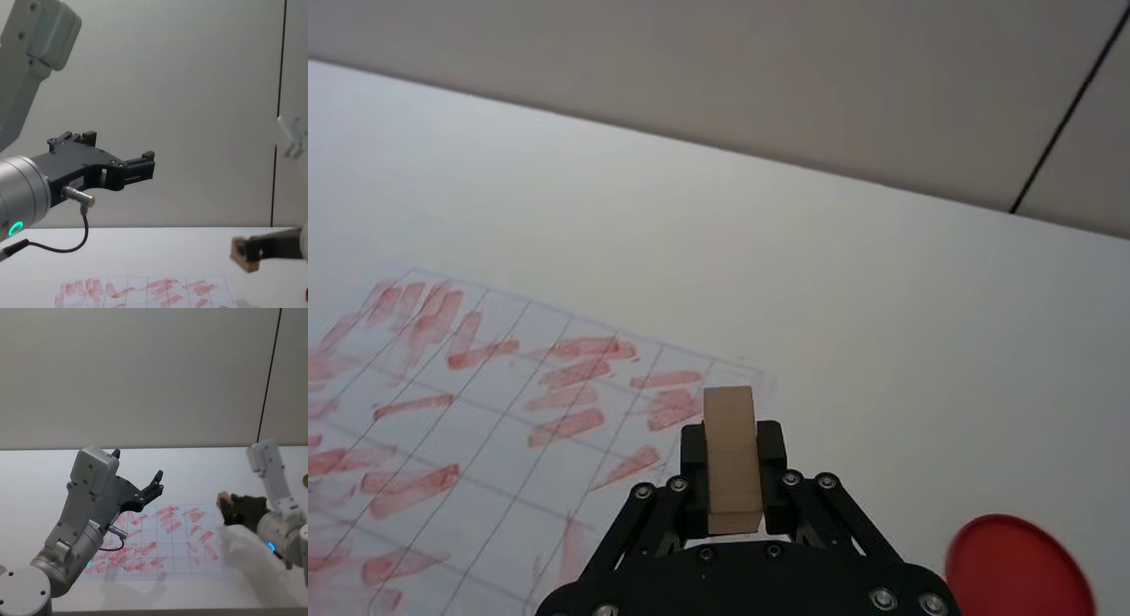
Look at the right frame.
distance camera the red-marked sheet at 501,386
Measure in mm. 309 mm
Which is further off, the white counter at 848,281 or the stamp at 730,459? The white counter
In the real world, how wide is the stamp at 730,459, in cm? 1.6 cm
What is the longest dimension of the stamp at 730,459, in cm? 4.6 cm
